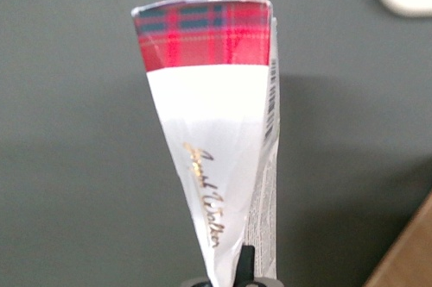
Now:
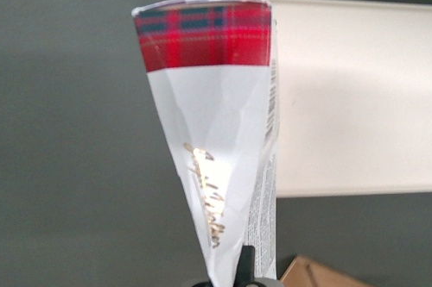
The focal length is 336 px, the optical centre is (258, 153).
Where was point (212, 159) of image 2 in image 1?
moved
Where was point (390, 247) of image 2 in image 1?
out of view
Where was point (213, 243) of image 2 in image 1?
moved
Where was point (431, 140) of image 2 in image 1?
out of view
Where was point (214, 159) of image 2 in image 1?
moved
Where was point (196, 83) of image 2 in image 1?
moved
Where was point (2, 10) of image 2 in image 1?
out of view
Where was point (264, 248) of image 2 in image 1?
moved
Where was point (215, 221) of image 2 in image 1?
moved
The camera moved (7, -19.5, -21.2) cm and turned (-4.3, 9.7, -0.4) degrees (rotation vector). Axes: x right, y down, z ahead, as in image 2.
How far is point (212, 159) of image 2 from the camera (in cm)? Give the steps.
Match in image 1: it moved, so can't triangulate
Depth ≈ 10.7 cm
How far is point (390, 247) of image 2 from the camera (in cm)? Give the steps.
Match in image 1: out of view, so can't triangulate
Depth ≈ 57.0 cm
